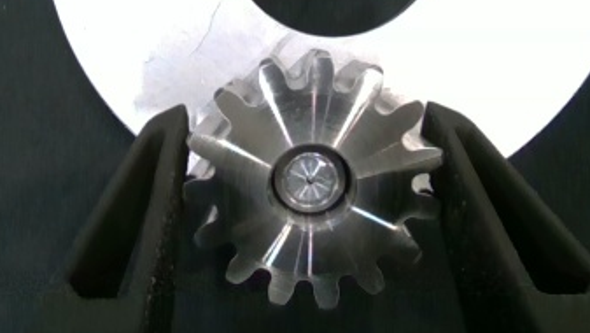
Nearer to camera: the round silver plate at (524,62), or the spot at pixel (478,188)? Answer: The spot at pixel (478,188).
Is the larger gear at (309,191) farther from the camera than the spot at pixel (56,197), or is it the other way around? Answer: The spot at pixel (56,197).
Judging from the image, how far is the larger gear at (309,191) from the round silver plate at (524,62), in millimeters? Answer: 65mm.
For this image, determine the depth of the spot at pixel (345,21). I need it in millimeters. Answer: 137mm.
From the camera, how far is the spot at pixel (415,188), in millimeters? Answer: 109mm.
